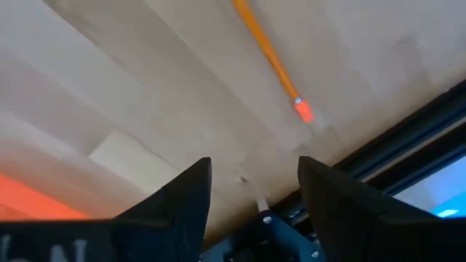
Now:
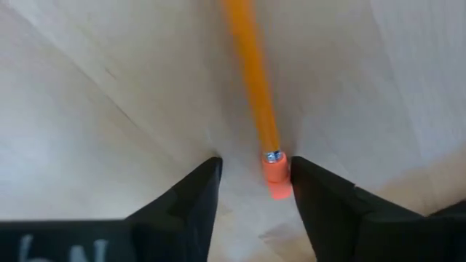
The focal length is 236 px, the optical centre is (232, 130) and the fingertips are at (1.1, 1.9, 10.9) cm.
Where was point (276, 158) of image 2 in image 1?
[300, 100]
